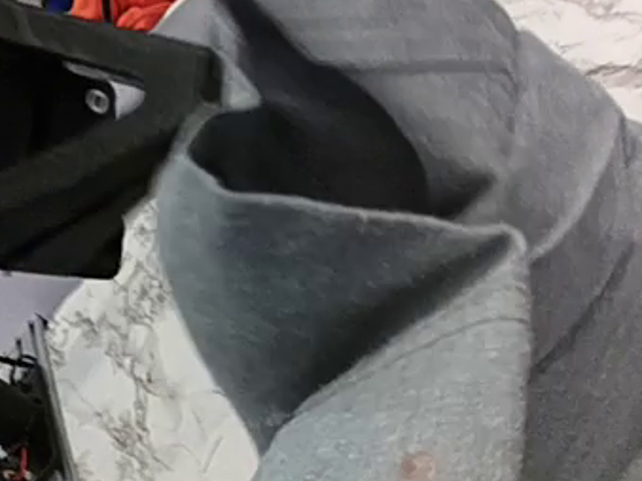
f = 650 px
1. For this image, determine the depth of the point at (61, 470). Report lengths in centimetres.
52.5 cm
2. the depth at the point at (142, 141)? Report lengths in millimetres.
121 mm
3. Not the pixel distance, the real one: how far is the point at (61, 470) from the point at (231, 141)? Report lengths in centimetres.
51.4 cm
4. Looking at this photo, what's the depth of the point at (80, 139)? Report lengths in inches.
4.9 in
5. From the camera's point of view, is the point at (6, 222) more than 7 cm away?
Yes
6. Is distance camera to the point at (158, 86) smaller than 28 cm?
Yes
